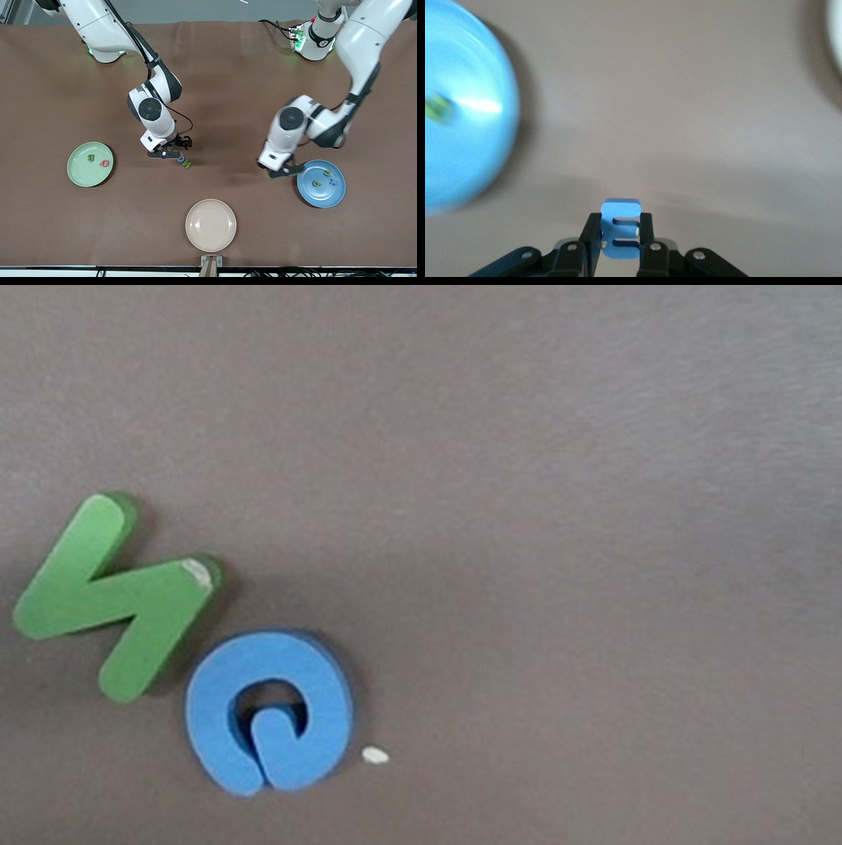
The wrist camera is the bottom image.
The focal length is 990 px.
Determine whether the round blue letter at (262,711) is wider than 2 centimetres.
Yes.
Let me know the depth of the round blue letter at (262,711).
About 18.7 centimetres.
